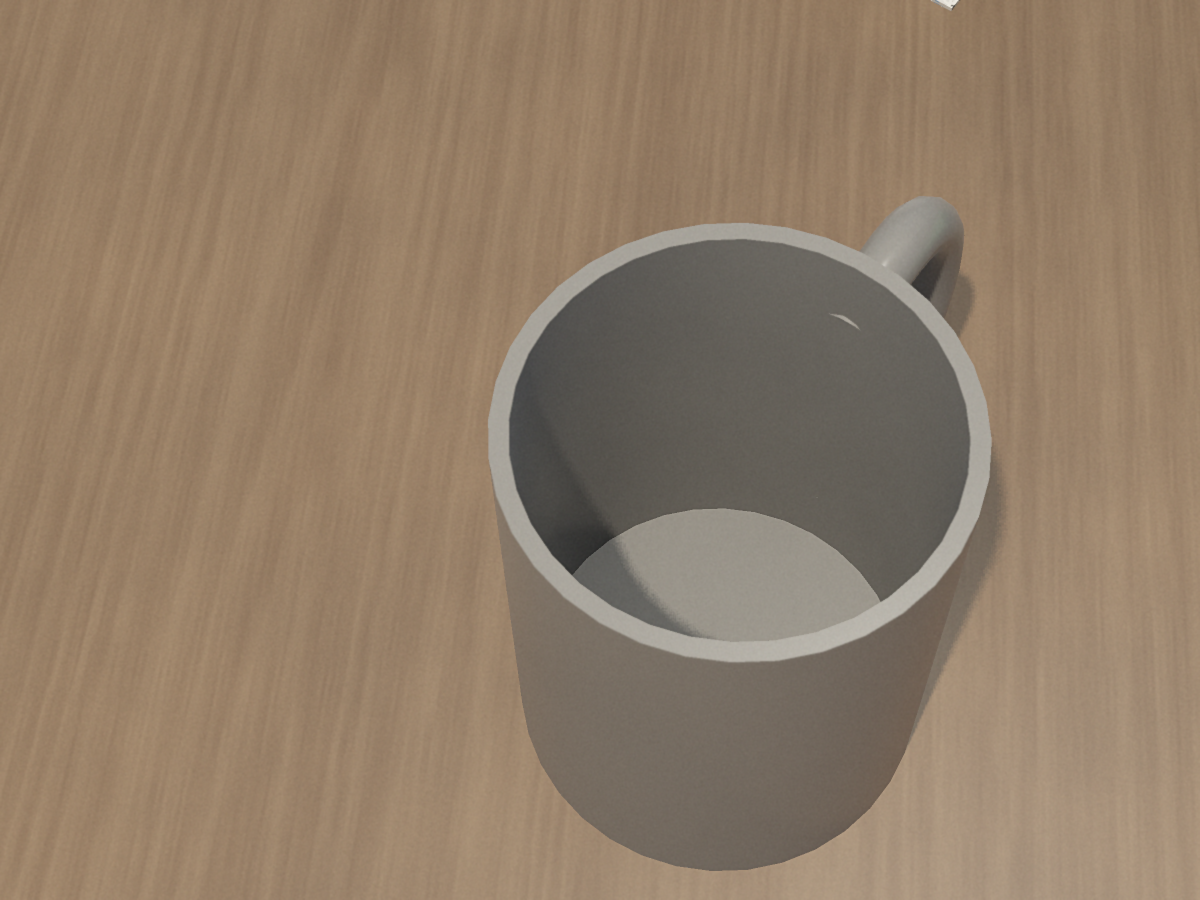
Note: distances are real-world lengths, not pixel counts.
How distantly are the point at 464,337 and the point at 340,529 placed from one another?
4.9 cm

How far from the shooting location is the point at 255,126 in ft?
1.46

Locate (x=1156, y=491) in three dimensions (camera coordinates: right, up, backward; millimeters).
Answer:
(107, -8, -399)

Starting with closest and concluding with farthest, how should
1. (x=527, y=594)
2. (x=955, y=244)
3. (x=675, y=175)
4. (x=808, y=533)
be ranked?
1. (x=527, y=594)
2. (x=955, y=244)
3. (x=808, y=533)
4. (x=675, y=175)

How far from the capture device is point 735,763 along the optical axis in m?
0.32

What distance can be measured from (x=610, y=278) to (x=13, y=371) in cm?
15.8

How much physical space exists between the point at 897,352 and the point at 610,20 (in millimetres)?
165

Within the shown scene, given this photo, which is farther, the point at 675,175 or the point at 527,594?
the point at 675,175

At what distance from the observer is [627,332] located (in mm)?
331

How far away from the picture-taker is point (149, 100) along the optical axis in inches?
17.70

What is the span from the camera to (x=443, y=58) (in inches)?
17.86

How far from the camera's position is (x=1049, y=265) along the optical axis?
425 millimetres

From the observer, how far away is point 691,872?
36.4 cm

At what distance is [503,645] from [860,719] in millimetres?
91

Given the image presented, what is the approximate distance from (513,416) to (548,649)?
3.6 cm

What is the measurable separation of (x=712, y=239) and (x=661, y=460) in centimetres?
6.8

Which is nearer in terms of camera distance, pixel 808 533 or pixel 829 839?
pixel 829 839

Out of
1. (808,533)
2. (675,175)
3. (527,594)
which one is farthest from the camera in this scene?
(675,175)

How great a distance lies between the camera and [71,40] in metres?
0.46

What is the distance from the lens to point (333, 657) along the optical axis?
0.39m

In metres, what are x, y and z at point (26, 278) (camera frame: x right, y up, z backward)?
(-0.119, 0.035, -0.428)

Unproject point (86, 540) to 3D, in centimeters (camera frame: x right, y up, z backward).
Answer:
(-9.9, -1.7, -39.8)

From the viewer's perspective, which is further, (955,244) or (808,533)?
(808,533)
